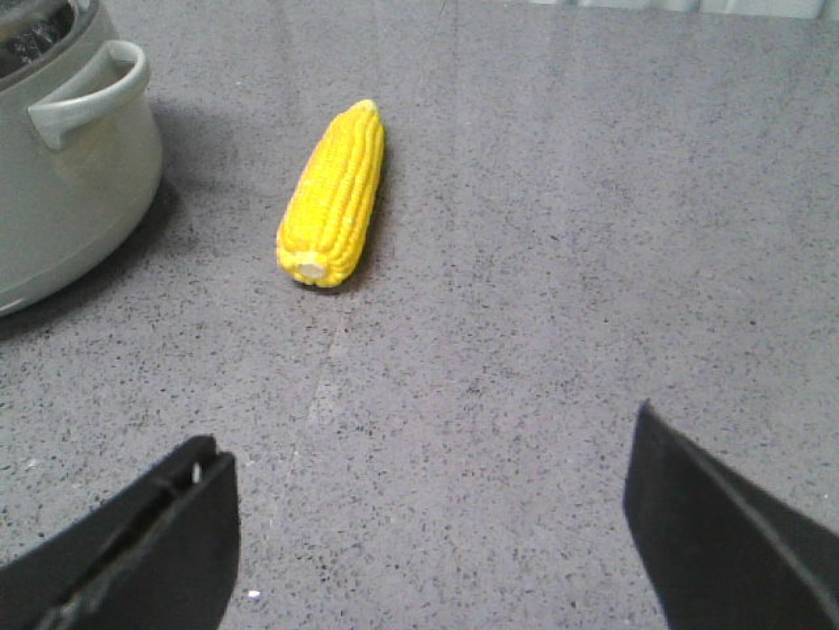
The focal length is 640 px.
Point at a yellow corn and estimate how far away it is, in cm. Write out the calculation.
Location: (321, 232)
Opposite edges: (300, 179), (372, 203)
Size in pixels = √((372 - 300)² + (203 - 179)²) = 76 px
True size ≈ 4.7 cm
Depth = focal length · true size / size in pixels = 640 · 4.7 / 76 = 39.6 cm
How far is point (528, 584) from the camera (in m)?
0.278
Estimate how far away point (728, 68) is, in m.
0.573
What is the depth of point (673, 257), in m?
0.412
